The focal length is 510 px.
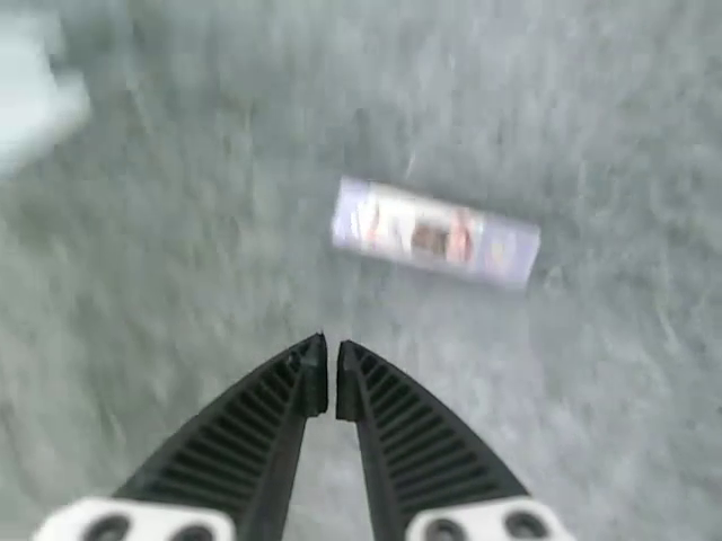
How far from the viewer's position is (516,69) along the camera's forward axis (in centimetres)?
15.8

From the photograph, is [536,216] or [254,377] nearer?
[254,377]

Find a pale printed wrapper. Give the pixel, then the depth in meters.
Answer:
(434, 233), 0.155 meters

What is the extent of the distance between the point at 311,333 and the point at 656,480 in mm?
130

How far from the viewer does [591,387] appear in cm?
17.3

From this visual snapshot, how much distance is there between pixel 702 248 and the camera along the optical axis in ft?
0.537

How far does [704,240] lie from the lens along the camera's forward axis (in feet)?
0.535

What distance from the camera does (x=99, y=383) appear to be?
183mm

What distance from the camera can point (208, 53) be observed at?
0.163 metres

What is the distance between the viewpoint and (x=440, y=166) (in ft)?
0.536

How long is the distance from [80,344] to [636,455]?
19.8 cm

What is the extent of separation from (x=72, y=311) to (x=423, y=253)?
12.5 cm

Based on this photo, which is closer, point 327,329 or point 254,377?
point 254,377

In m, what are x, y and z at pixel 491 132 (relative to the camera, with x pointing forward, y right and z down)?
(0.161, 0.038, -0.044)

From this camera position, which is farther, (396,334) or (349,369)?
(396,334)

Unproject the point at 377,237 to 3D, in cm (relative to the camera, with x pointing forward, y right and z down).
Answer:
(15.4, 0.2, -1.0)

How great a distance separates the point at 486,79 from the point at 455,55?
0.040ft

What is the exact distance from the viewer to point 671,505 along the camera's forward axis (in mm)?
178
